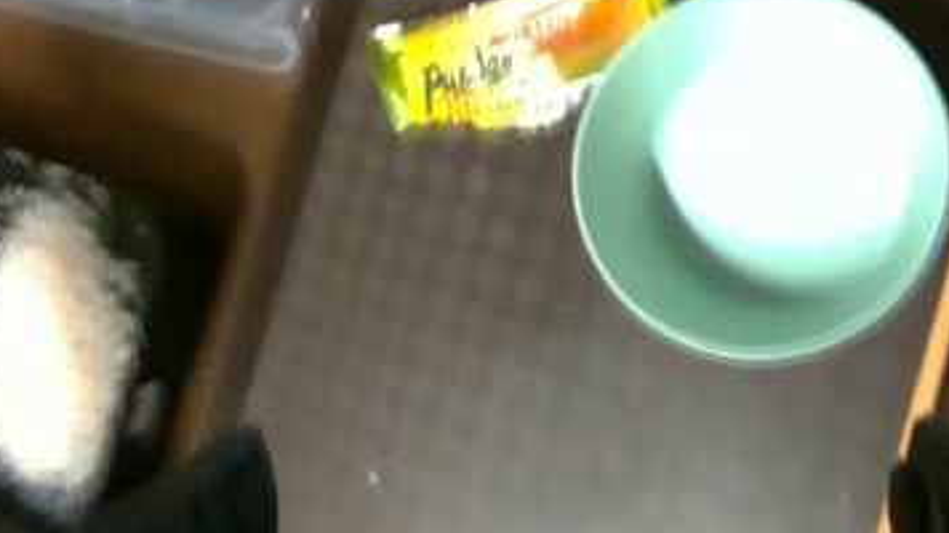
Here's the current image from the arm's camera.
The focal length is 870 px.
1. Tell me the sideways distance I'd have to cover to line up with the snack wrapper @ (491, 65).
35 millimetres to the left.
2. Would the gripper still be short of the snack wrapper @ (491, 65) after advancing 410 millimetres in the direction it points? Answer yes or no.
No.
